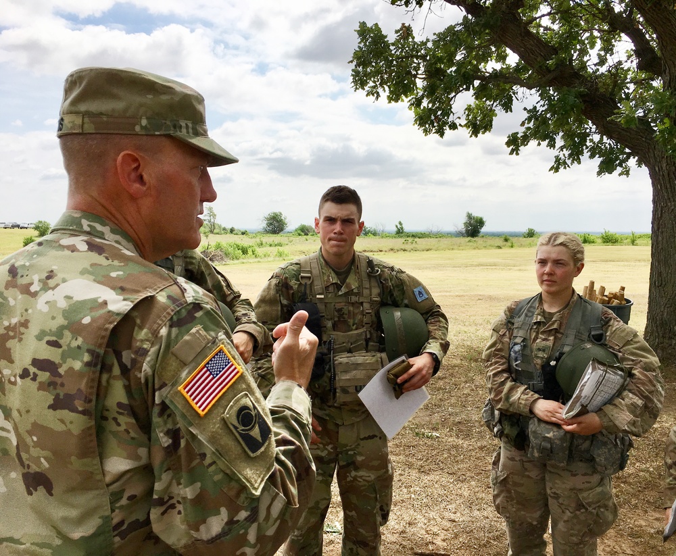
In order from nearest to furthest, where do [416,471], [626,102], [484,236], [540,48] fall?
[416,471], [626,102], [540,48], [484,236]

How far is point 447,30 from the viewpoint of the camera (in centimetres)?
782

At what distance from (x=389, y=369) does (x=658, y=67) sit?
7.35 meters

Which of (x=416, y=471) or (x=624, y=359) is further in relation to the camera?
(x=416, y=471)

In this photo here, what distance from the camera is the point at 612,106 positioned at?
7.80m

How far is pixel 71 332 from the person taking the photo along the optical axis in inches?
45.4

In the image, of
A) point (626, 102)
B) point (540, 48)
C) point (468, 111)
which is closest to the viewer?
point (626, 102)

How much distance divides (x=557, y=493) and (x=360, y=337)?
1.56m

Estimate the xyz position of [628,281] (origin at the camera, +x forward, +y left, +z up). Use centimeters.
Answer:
(1961, -1142, -13)

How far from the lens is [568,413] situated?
282cm

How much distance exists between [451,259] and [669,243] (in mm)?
23850

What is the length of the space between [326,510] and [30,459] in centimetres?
253

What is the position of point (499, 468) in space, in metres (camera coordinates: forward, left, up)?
(3.31, -1.07, -1.27)

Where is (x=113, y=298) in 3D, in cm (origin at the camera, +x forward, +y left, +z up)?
(117, 53, -5)

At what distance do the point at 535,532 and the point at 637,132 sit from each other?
676 cm

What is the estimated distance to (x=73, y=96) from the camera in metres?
1.35

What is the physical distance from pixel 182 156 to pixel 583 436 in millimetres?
2780

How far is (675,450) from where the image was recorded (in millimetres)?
2600

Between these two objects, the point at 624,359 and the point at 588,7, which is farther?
the point at 588,7

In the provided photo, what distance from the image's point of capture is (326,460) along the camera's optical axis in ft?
11.1

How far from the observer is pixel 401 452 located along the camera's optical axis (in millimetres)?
5609

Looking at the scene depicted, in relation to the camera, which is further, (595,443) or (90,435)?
(595,443)

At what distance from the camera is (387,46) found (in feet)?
28.7
